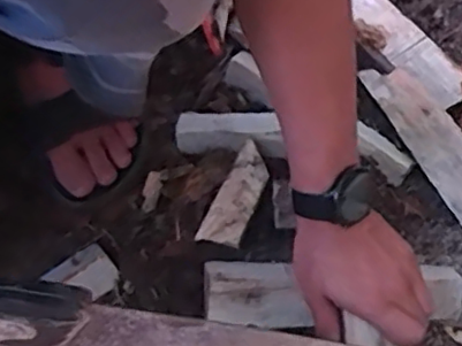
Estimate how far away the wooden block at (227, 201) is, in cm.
60.6
